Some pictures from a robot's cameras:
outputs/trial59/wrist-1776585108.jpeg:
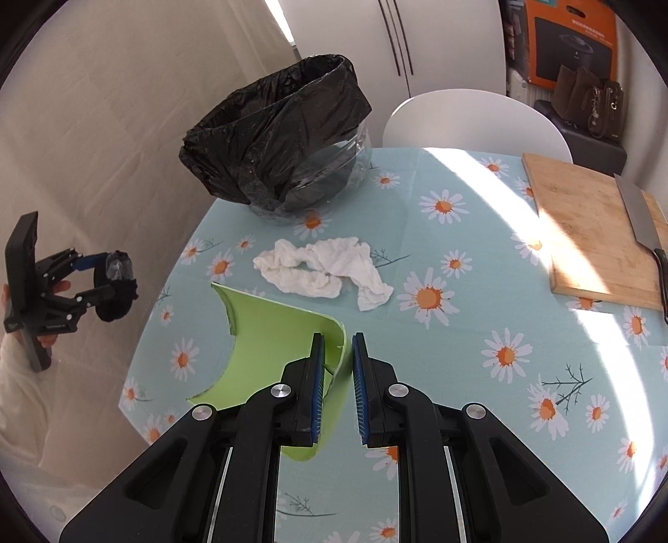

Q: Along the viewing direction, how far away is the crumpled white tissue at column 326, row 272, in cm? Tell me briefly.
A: About 30.0 cm.
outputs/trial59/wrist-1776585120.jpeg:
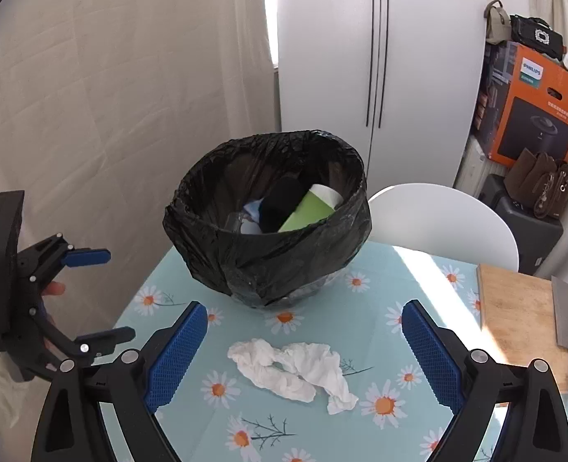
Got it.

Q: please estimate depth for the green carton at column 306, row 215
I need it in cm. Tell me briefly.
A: 33.3 cm.
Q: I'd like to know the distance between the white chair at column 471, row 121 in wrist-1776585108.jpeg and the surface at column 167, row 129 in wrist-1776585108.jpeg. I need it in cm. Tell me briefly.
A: About 74.1 cm, straight-line.
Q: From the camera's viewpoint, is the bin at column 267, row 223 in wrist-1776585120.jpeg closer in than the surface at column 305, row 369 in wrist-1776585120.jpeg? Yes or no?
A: no
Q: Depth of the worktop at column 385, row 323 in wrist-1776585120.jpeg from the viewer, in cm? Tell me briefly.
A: Looks like 33.8 cm.
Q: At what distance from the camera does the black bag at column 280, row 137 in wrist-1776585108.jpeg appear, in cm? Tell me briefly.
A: It's roughly 22.7 cm from the lens.
